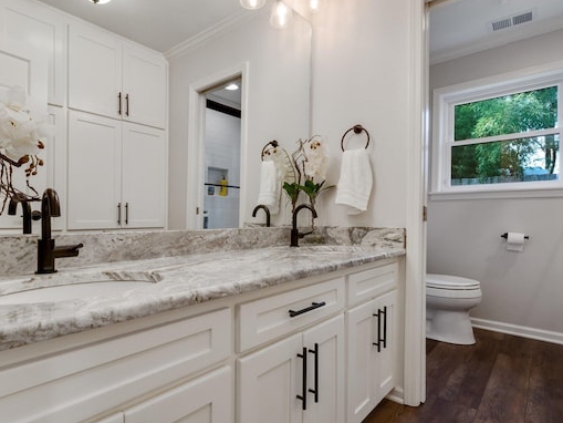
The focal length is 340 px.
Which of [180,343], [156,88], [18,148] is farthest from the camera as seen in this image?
[156,88]

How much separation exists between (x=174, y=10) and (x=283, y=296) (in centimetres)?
117

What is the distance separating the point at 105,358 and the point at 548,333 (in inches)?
124

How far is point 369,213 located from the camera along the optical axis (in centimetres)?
186

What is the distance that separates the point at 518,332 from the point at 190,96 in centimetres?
297

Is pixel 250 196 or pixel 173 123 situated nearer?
pixel 173 123

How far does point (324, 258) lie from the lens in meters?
1.33

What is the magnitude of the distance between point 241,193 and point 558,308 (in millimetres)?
2528

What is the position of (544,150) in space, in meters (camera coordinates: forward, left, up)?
(2.79, -2.05, 0.48)

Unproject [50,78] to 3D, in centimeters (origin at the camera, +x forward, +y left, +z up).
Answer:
(97, 69, 40)

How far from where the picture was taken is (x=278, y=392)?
0.96 m

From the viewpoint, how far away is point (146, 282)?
3.13 feet

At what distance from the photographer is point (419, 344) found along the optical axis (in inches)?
67.2

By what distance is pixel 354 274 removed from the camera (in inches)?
52.7

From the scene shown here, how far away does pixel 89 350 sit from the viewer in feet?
1.77

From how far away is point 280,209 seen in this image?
196cm

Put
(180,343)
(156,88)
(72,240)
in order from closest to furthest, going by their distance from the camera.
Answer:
(180,343), (72,240), (156,88)

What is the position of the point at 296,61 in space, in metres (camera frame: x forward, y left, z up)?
(2.06, -0.09, 0.91)

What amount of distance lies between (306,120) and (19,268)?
166 cm

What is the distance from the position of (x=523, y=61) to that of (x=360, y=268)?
256cm

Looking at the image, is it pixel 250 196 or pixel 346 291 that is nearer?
pixel 346 291

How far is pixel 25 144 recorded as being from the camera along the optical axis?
2.83 feet

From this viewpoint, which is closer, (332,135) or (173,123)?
(173,123)
